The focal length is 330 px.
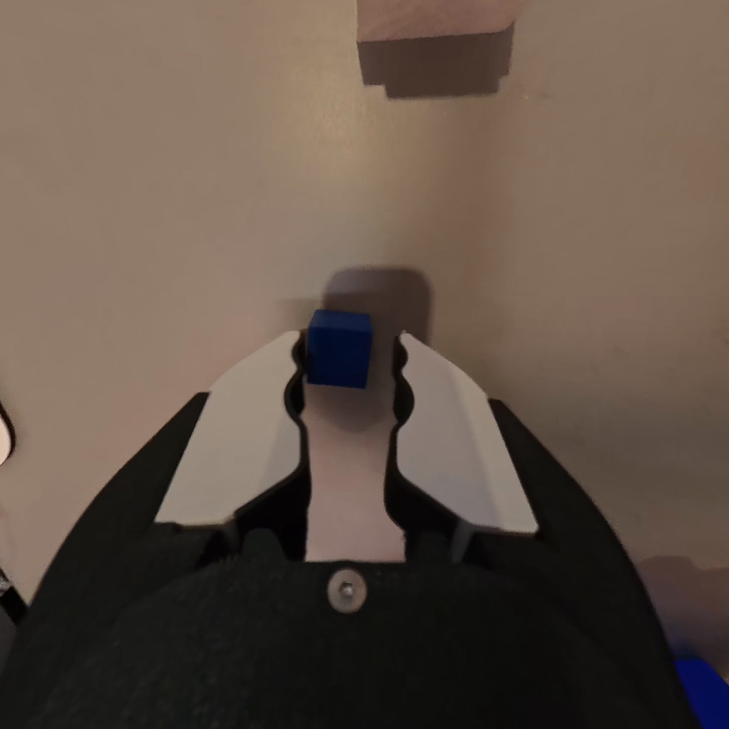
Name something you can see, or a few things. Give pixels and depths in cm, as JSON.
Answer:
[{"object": "small blue cube", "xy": [339, 349], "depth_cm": 12.8}]

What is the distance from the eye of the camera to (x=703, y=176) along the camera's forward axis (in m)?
0.133

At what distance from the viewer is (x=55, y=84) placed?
114mm

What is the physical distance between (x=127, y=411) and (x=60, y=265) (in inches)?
2.91

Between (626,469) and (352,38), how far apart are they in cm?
23.6

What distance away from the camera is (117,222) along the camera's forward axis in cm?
13.2

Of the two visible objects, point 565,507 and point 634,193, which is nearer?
point 565,507

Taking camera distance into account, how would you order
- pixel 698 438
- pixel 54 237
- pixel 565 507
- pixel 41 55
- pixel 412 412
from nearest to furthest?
pixel 565 507
pixel 412 412
pixel 41 55
pixel 54 237
pixel 698 438

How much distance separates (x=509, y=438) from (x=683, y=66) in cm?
14.6

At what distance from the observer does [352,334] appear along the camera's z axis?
0.126 meters

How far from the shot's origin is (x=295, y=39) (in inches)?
4.41

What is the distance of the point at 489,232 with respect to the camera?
5.46 inches

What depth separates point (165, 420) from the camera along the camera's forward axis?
170mm

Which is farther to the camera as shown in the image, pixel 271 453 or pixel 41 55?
pixel 41 55

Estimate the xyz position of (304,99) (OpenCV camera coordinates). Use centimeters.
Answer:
(-2.2, -9.6, 11.9)

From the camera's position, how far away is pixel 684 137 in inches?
5.01

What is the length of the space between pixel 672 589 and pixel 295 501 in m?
0.292

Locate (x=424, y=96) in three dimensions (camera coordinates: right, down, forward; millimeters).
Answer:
(21, -96, 120)
